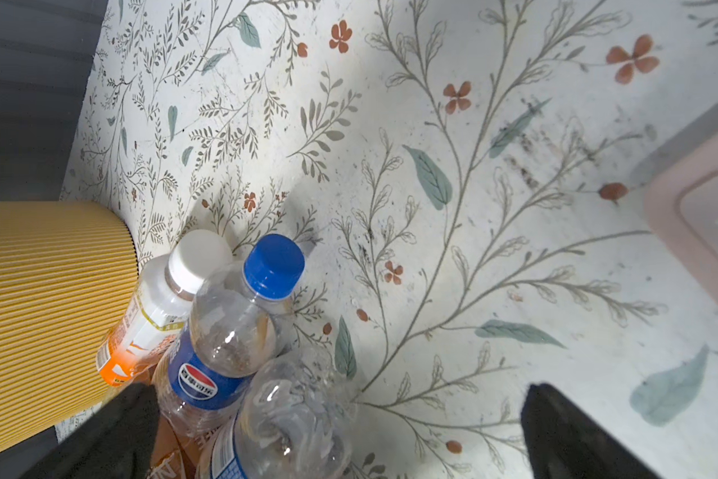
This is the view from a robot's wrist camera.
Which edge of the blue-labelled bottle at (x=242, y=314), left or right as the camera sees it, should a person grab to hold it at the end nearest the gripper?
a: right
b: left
a
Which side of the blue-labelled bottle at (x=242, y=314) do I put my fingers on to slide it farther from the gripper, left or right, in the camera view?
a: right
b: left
a
